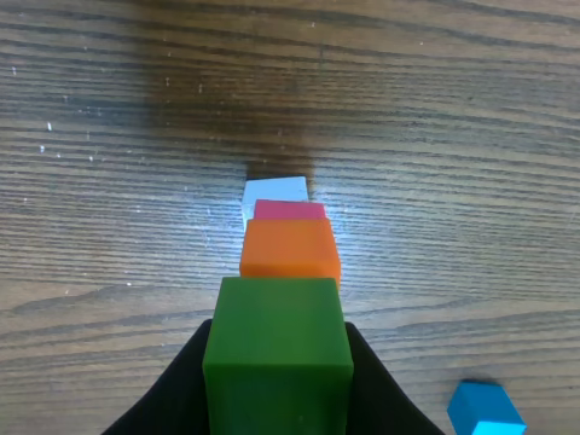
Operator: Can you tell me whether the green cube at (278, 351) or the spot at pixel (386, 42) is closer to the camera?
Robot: The green cube at (278, 351).
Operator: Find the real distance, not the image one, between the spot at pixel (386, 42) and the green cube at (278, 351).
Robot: 12.6 centimeters.
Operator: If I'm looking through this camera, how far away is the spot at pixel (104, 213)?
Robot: 17.6 centimeters.
